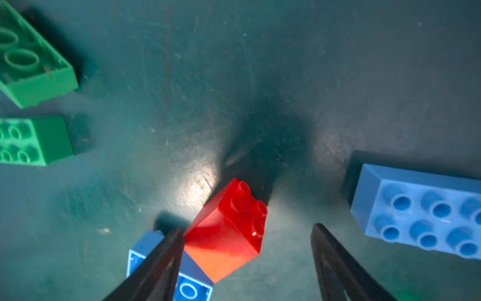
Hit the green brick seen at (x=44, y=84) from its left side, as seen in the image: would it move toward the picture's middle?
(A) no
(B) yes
(B)
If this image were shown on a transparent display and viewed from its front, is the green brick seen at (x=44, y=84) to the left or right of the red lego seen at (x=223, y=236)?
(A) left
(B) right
(A)
